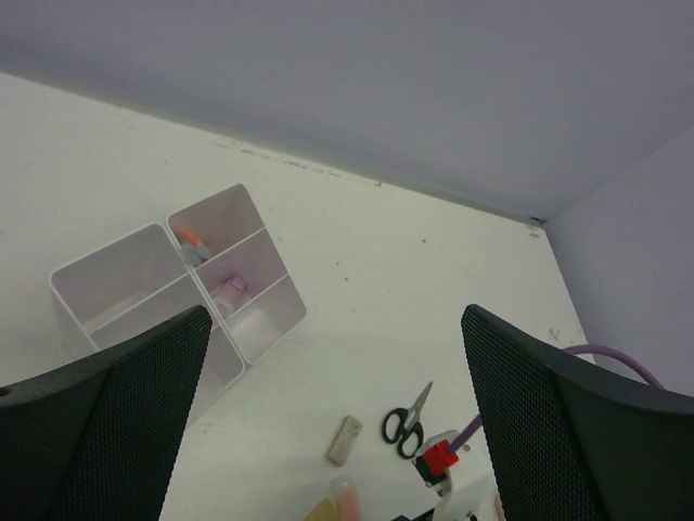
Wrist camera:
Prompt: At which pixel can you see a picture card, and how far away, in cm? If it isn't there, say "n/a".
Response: n/a

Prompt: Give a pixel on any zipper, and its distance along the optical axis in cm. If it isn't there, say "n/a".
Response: n/a

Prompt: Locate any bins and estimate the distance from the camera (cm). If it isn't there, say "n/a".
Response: (107,284), 37 cm

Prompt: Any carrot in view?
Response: no

